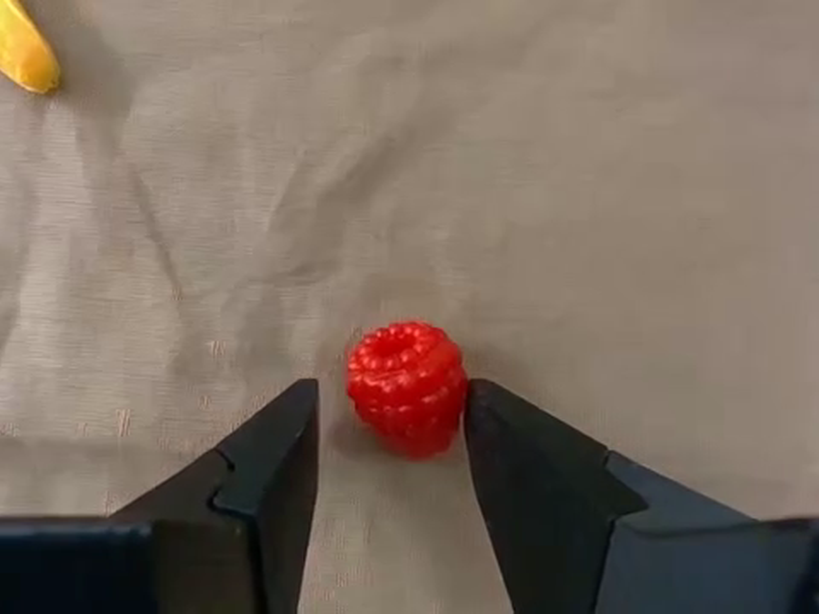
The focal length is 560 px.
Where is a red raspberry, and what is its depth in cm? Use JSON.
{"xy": [406, 374], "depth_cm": 10.3}
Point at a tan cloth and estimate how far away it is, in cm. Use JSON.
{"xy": [577, 178], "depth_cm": 12.1}
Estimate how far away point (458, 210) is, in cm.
11.9
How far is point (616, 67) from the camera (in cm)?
12.3
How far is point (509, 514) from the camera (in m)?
0.09
